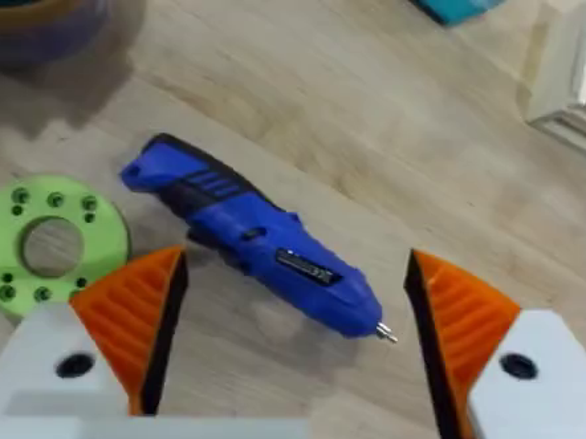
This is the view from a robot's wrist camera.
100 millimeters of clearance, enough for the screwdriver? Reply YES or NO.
YES.

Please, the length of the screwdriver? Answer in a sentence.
I'd say 230 millimeters.

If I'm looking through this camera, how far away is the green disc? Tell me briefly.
Close to 314 millimeters.

